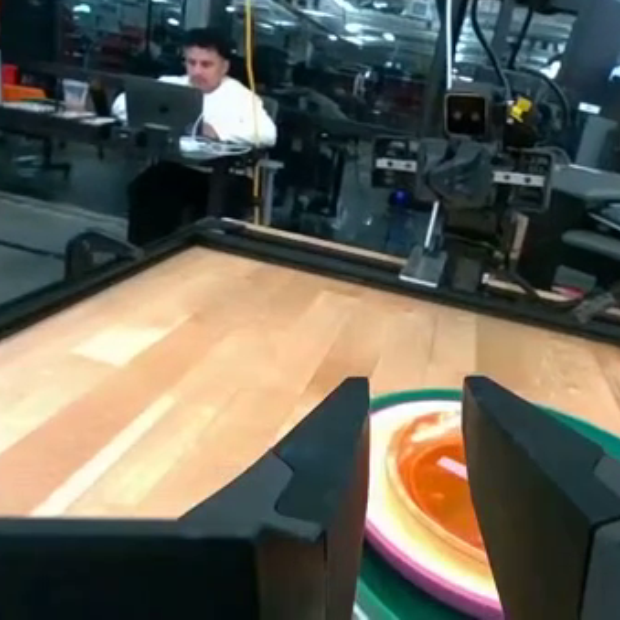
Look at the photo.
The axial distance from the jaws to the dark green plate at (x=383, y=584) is 4.7 inches.
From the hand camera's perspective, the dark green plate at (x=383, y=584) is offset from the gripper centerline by 6.6 inches down.
